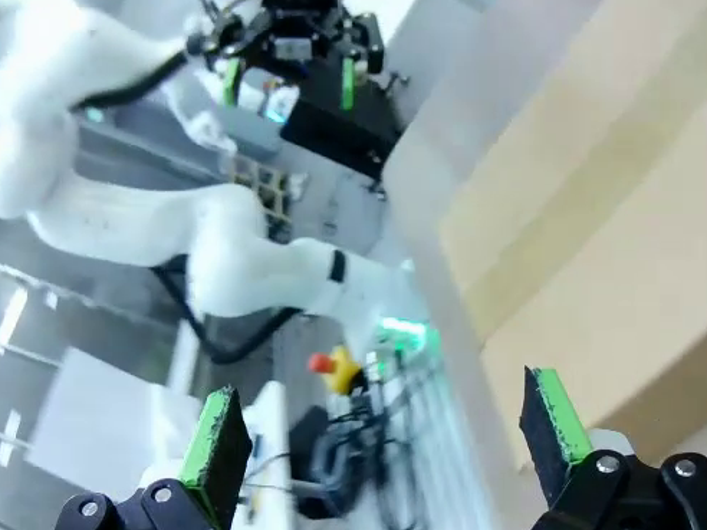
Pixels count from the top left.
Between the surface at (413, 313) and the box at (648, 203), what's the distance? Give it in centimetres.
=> Around 56.3 centimetres.
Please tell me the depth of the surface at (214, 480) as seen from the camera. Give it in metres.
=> 0.115 metres, roughly.
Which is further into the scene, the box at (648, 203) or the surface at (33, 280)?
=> I'd go with the surface at (33, 280).
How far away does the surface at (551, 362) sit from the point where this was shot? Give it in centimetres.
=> 27.7 centimetres.
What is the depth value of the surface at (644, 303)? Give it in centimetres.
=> Maybe 23.2 centimetres.
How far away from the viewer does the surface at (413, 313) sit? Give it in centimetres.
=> Roughly 79.5 centimetres.
